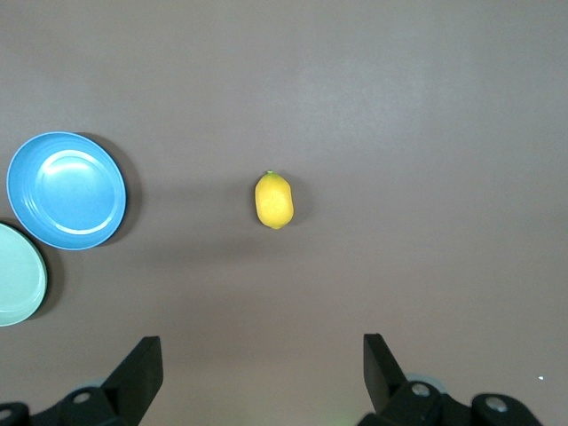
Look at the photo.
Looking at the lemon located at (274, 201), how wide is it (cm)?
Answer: Around 5.8 cm across.
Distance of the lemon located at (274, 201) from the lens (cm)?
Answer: Roughly 52.3 cm.
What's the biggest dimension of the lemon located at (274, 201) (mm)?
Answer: It's 95 mm long.
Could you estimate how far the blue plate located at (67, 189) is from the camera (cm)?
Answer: Around 57.7 cm.
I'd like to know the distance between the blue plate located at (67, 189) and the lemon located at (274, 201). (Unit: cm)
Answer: It's about 35.7 cm.
